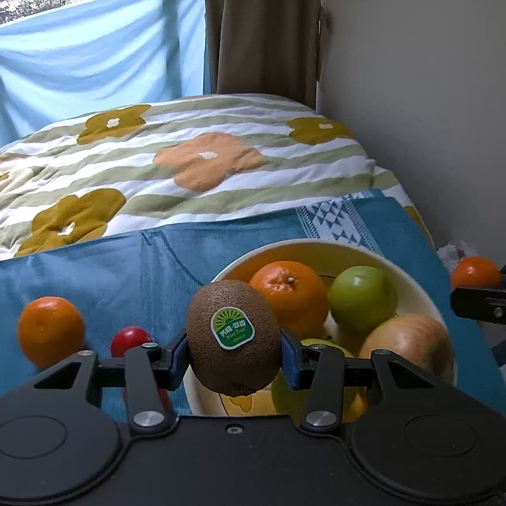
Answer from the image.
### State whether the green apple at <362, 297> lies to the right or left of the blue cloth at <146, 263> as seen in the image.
right

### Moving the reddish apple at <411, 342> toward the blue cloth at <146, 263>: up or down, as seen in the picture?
up

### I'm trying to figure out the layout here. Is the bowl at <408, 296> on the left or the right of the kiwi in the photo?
right

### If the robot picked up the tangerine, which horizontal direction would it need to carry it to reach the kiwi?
right

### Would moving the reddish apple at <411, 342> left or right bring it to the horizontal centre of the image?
left

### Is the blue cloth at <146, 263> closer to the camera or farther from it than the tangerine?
farther

